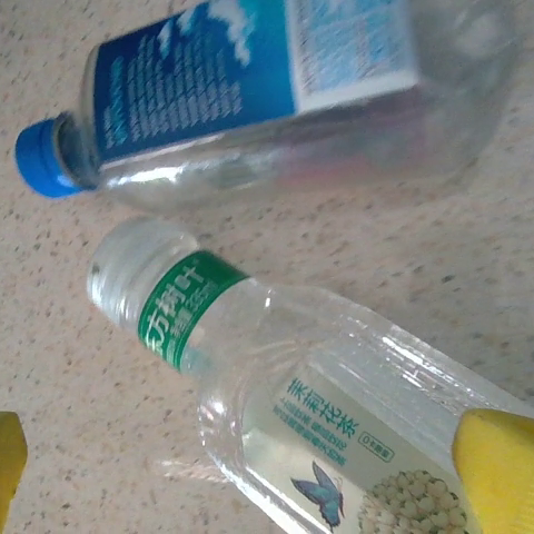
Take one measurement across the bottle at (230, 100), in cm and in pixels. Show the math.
Physical size ~ 17.2 cm
Edges: (23, 130), (514, 59)
Size in pixels = sqrt((514 - 23)**2 + (130 - 59)**2) = 496 px
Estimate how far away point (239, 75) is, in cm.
11.2
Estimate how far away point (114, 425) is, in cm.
20.1
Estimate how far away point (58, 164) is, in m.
0.158
